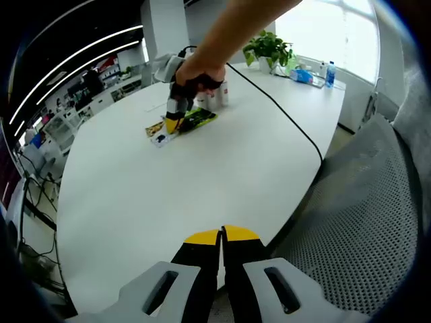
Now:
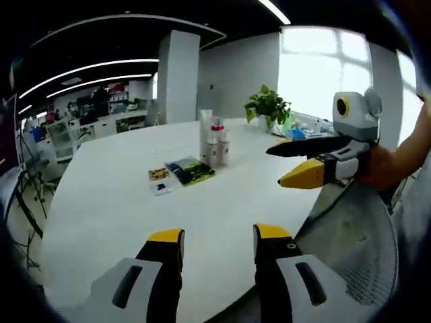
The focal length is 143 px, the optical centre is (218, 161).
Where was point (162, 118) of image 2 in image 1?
hidden
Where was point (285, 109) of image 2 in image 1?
[287, 50]
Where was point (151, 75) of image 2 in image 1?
[139, 41]
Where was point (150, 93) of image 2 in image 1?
[141, 57]
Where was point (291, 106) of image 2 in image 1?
[293, 48]
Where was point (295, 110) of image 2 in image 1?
[297, 54]
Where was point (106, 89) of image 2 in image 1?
[95, 69]
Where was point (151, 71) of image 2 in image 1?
[137, 38]
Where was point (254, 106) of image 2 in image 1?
[253, 49]
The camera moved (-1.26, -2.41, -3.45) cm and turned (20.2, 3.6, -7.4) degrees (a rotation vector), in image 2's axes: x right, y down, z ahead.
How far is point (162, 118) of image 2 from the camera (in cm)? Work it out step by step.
Same point in image 1: hidden, so can't triangulate
Depth by eye ≈ 271.3 cm
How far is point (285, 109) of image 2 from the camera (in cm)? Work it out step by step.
Same point in image 1: (287, 50)
Lens distortion: too large to triangulate
Depth by eye ≈ 101.6 cm
